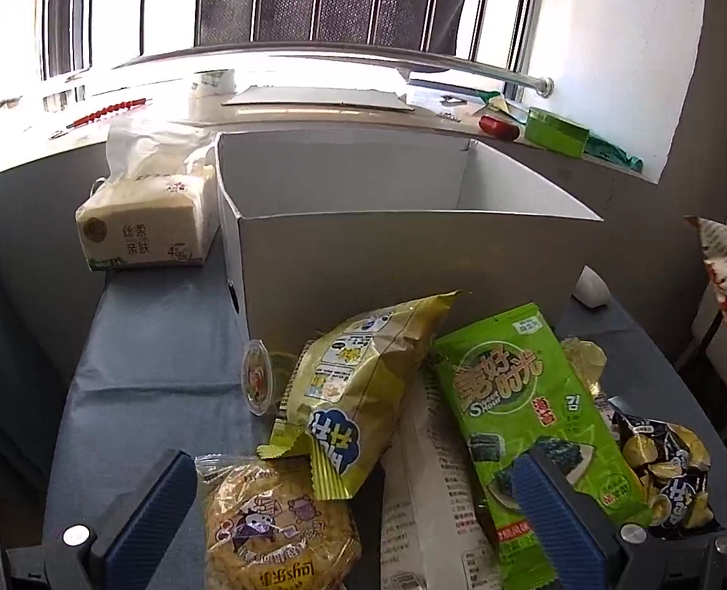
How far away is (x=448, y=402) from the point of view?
18.1 centimetres

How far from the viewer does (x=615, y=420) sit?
22.5 cm

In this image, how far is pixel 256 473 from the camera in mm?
179

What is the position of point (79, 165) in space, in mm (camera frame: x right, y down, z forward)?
(-331, -166, 343)

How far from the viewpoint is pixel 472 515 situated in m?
0.142

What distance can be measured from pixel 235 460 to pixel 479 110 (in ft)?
2.436

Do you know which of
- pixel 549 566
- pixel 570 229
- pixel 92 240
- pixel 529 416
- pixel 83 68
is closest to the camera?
pixel 549 566

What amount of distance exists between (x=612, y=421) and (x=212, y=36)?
0.918m

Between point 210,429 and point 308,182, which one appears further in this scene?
point 308,182

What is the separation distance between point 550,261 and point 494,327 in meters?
0.110

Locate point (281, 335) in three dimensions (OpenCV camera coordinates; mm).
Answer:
(-52, 26, 241)

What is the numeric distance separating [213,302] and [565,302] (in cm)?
31.4

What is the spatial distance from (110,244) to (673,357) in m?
1.564

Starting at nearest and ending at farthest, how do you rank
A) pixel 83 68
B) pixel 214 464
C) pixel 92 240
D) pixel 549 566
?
pixel 549 566
pixel 214 464
pixel 92 240
pixel 83 68

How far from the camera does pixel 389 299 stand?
0.247 metres

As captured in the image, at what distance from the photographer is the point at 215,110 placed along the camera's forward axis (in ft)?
1.487

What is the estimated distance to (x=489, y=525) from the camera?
0.143 meters

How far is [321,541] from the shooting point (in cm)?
15.1

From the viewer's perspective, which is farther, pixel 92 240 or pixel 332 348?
pixel 92 240

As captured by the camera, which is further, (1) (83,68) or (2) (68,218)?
(1) (83,68)

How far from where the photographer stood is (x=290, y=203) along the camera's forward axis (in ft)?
1.288

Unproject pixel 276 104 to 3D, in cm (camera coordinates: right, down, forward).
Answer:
(-12.0, -27.2, 48.6)

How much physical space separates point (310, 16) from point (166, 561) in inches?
35.87
